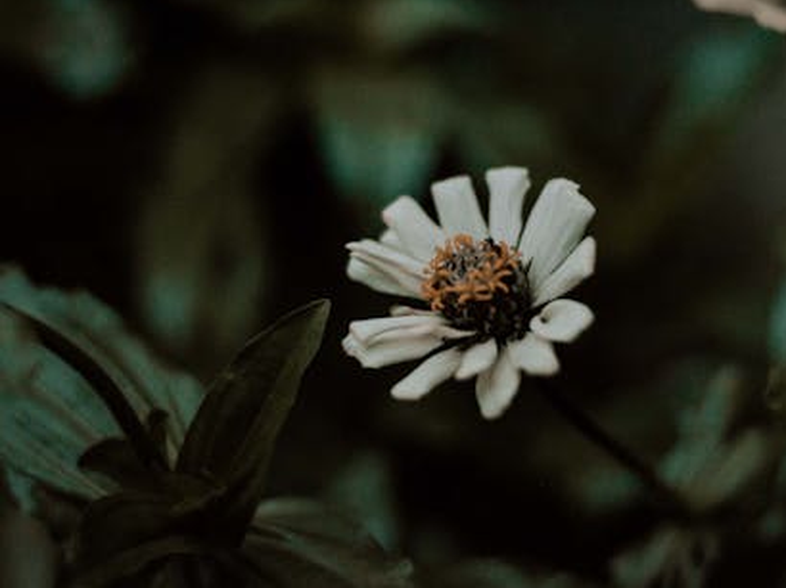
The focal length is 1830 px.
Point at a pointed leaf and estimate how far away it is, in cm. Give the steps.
Location: (252, 408)
Opposite edges: (225, 518), (311, 303)
Apparent span = sqrt((311 - 225)^2 + (518 - 303)^2) = 232 px
Physical span ≈ 3.7 cm
Depth = focal length * physical span / apparent span = 1830 * 3.7 / 232 = 29.2 cm
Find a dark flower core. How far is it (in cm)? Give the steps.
Location: (480, 288)
Opposite edges: (436, 253), (528, 326)
Apparent span = sqrt((528 - 436)^2 + (326 - 253)^2) = 117 px
Physical span ≈ 2.0 cm
Depth = focal length * physical span / apparent span = 1830 * 2.0 / 117 = 31.3 cm
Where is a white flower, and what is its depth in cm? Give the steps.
Location: (476, 286)
Opposite edges: (361, 362), (593, 207)
Apparent span = sqrt((593 - 361)^2 + (362 - 207)^2) = 279 px
Physical span ≈ 4.7 cm
Depth = focal length * physical span / apparent span = 1830 * 4.7 / 279 = 30.8 cm
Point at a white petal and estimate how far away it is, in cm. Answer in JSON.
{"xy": [746, 6], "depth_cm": 34.7}
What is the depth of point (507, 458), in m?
0.428
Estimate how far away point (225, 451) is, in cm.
29.3
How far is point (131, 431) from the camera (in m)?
0.287
